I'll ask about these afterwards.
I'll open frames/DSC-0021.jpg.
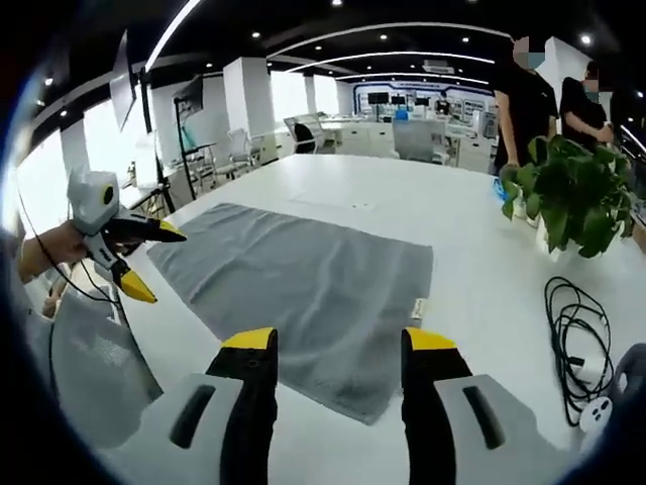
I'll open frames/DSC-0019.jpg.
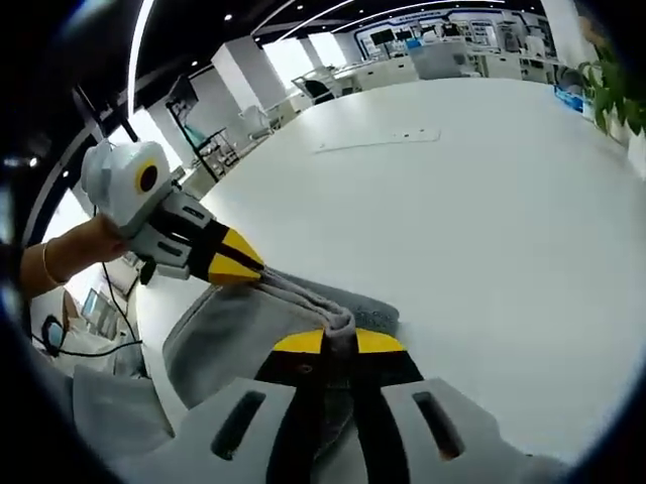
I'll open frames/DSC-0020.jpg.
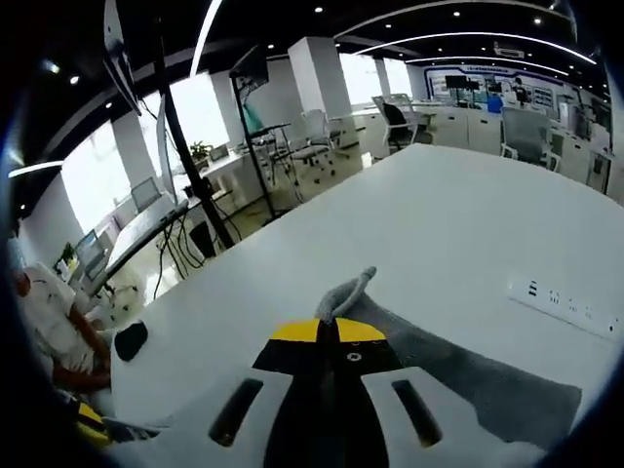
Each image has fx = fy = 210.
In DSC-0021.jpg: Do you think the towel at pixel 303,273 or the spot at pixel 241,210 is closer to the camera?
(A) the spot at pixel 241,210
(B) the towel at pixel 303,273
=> B
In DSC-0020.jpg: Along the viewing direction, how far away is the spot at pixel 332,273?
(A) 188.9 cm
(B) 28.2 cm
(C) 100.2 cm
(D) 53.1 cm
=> B
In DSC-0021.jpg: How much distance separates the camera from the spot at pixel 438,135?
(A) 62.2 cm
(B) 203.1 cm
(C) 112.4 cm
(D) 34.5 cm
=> B
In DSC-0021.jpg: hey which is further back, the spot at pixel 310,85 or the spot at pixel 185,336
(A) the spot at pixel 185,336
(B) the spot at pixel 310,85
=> B
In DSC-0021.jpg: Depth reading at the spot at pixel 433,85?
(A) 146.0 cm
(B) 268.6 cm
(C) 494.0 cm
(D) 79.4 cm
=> C
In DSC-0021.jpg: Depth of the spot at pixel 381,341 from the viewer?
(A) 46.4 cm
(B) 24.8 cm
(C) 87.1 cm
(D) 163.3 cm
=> B
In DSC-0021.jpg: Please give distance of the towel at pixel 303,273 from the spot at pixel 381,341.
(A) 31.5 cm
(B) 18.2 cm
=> B
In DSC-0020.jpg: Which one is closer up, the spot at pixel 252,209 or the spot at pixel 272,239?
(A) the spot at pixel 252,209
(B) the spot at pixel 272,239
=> B
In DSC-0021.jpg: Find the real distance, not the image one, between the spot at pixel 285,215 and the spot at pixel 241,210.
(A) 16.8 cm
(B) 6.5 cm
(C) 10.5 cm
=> A
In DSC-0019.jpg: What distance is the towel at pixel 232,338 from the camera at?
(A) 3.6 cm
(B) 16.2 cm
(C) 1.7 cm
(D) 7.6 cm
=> B
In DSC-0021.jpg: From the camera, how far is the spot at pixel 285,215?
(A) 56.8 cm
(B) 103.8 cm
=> A
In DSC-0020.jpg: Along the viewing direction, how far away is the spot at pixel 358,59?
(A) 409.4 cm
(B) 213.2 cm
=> A
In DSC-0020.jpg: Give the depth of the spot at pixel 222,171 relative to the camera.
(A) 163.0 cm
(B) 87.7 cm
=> A
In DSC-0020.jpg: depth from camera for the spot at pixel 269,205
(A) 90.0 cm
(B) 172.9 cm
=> B
